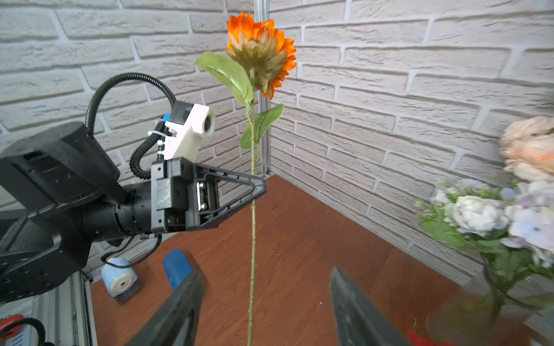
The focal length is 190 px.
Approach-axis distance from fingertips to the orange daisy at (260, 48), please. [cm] 19.8 centimetres
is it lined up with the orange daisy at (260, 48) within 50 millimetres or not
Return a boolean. False
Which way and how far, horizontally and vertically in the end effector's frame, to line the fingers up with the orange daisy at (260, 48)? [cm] Left: 0.3 centimetres; up: 10.3 centimetres
